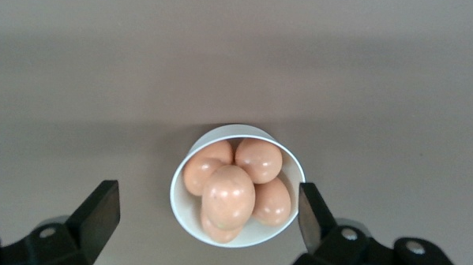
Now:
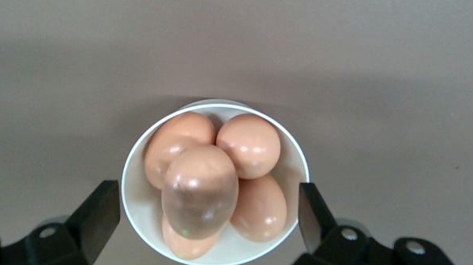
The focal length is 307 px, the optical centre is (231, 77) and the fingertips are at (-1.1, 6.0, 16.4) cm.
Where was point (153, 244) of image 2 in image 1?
[196, 235]
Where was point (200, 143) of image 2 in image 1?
[223, 162]
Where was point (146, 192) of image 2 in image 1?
[187, 198]
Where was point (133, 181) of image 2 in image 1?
[179, 191]
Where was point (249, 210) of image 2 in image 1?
[263, 205]
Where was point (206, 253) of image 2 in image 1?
[235, 237]
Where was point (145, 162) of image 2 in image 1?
[185, 177]
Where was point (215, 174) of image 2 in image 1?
[238, 187]
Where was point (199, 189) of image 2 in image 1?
[229, 198]
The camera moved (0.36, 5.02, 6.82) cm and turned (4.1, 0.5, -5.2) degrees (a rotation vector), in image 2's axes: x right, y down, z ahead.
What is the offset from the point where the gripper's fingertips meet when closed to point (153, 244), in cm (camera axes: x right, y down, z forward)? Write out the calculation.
Same point in image 1: (196, 235)
Lens distortion: small
With the camera's turn undone = (196, 235) rotated by (-4.1, -0.5, 5.2) degrees = (176, 260)
Shift in x = 176 - 153 = 23 px
Pixels from centre = 176 - 231 = -55 px
Depth = (focal length × move right - pixels from centre × move ahead) / shift = (307 × 0.36 - (-55) × 6.82) / 23 = (110.52 - (-375.1)) / 23 = 485.62 / 23 = 21.1 cm
Right of the camera = (x - centre x) × depth / focal length = (153 - 231) × 21.1 / 307 = -5.4 cm
Down from the camera = (y - centre y) × depth / focal length = (244 - 77) × 21.1 / 307 = 11.5 cm
Offset = (right, down, depth) - fingertips = (-5.4, 11.5, 21.1) - (-1.1, 6.0, 16.4) = (-4.3, 5.5, 4.7) cm
If I closed now, would that point be between the fingertips? no
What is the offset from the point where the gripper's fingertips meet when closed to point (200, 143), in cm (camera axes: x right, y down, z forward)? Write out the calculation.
Same point in image 1: (223, 162)
Lens distortion: small
With the camera's turn undone = (223, 162) rotated by (-4.1, -0.5, 5.2) degrees = (211, 185)
Shift in y = 185 - 143 = 42 px
Pixels from centre = 185 - 77 = 108 px
Depth = (focal length × move down - pixels from centre × move ahead) / shift = (307 × 5.02 - 108 × 6.82) / 42 = (1541.14 - 736.56) / 42 = 804.58 / 42 = 19.2 cm
Right of the camera = (x - centre x) × depth / focal length = (200 - 231) × 19.2 / 307 = -1.9 cm
Down from the camera = (y - centre y) × depth / focal length = (143 - 77) × 19.2 / 307 = 4.1 cm
Offset = (right, down, depth) - fingertips = (-1.9, 4.1, 19.2) - (-1.1, 6.0, 16.4) = (-0.8, -1.9, 2.8) cm
If I closed now, would that point be between the fingertips? no
